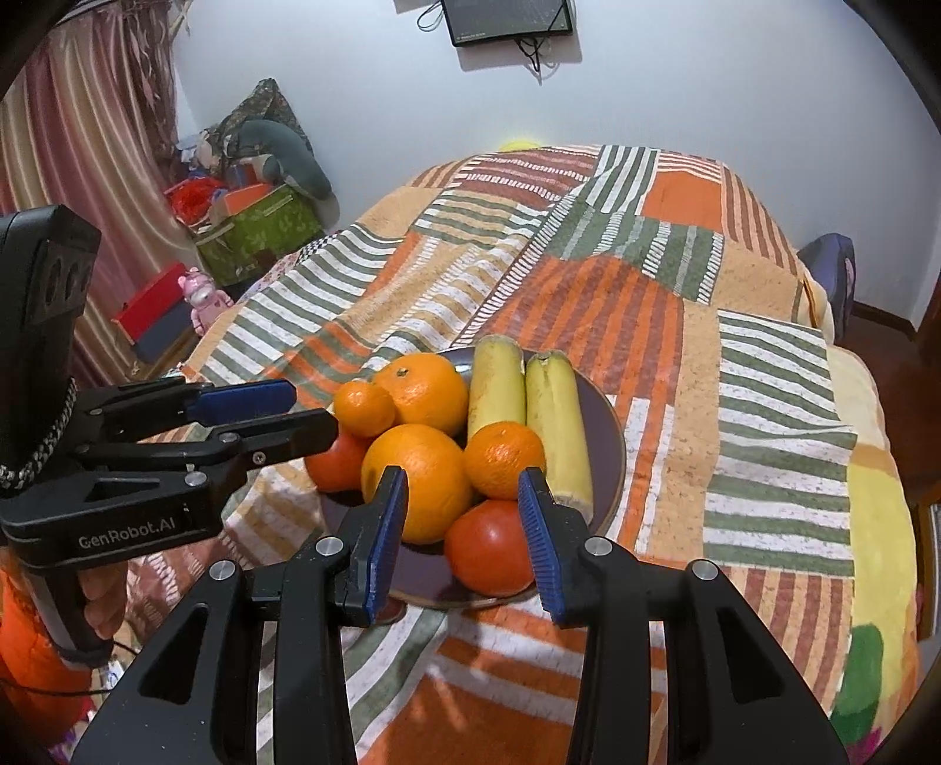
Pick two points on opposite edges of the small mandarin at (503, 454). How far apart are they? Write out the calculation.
Actual span ≈ 3.7 cm
Endpoints: (475, 489), (527, 427)
Span in pixels = sqrt((527 - 475)^2 + (489 - 427)^2) = 81 px
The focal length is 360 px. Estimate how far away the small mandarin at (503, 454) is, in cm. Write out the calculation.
Distance = focal length * actual span / span in pixels = 360 * 3.7 / 81 = 16.4 cm
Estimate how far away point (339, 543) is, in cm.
7.8
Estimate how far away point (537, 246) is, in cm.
37.4
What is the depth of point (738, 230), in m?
0.346
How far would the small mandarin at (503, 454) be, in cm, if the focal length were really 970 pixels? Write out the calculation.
Distance = focal length * actual span / span in pixels = 970 * 3.7 / 81 = 44.3 cm
